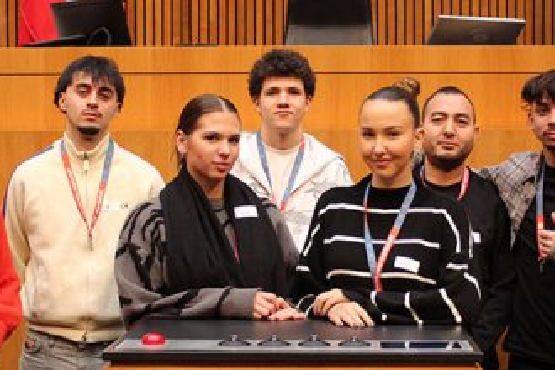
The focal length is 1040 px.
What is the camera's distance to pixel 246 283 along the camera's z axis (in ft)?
7.88

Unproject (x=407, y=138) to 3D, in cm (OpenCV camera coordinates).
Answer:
(29, -10, 227)

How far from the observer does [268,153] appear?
299 centimetres

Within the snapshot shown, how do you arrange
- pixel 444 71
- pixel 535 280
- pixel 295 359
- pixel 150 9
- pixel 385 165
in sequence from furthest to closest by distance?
1. pixel 150 9
2. pixel 444 71
3. pixel 535 280
4. pixel 385 165
5. pixel 295 359

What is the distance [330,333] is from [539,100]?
102 cm

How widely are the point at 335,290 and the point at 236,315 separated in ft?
0.73

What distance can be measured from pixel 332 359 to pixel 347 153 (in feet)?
5.58

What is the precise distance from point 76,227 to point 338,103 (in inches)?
53.0

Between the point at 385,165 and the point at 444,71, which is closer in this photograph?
the point at 385,165

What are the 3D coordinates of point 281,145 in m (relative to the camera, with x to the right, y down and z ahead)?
(0.01, -0.11, 2.98)

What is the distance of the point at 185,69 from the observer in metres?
3.84

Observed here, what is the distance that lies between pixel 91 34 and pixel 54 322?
1.58m

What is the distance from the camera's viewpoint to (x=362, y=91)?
3817 millimetres

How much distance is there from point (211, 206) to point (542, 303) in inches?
36.7

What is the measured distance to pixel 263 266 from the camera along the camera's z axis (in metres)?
2.44

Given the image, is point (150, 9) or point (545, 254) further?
point (150, 9)

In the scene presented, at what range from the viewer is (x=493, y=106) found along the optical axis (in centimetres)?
381

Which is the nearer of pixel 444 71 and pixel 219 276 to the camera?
pixel 219 276

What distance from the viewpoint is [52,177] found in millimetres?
2865

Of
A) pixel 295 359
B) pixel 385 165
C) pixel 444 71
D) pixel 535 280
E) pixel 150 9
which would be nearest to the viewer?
pixel 295 359

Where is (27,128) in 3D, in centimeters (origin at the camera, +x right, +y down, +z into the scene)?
(-92, -21, 387)

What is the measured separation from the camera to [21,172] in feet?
9.50

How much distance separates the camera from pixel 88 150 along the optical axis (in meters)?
2.88
